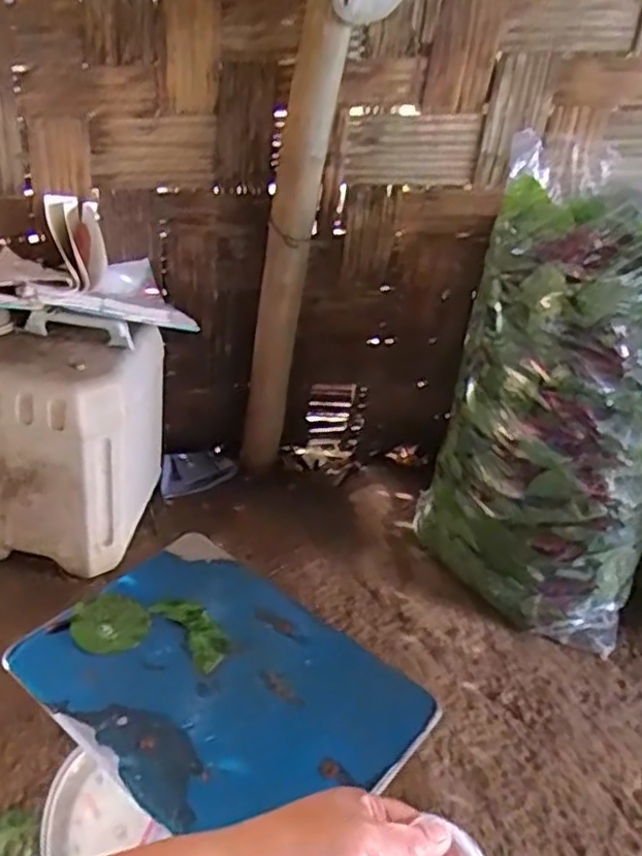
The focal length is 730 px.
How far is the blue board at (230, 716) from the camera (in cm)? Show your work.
Edge pixels: (148, 557), (381, 791)
Real size ≈ 27.9 cm
Size in pixels = √((381 - 148)² + (791 - 557)²) = 330 px
Distance = focal length × real size / size in pixels = 730 × 27.9 / 330 = 61.7 cm
